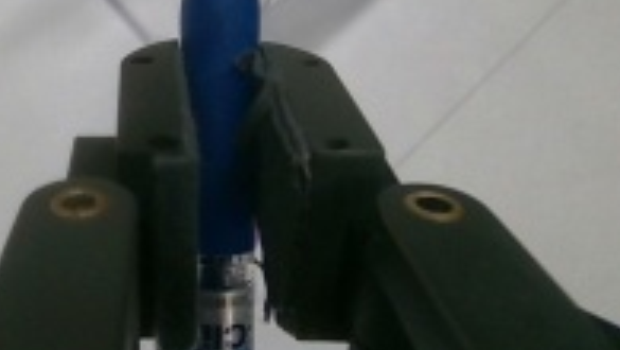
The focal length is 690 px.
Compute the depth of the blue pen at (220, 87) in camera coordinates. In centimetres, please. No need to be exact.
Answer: It's 10 cm away.
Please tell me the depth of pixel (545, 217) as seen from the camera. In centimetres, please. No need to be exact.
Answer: 25 cm.
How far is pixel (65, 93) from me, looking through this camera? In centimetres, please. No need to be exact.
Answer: I'd say 21 cm.
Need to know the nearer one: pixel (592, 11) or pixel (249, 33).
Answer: It looks like pixel (249, 33) is nearer.
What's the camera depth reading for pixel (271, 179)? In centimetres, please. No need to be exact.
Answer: It's about 9 cm away.
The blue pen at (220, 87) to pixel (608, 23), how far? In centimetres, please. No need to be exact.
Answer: Close to 25 cm.
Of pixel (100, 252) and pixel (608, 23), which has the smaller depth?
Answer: Looks like pixel (100, 252).
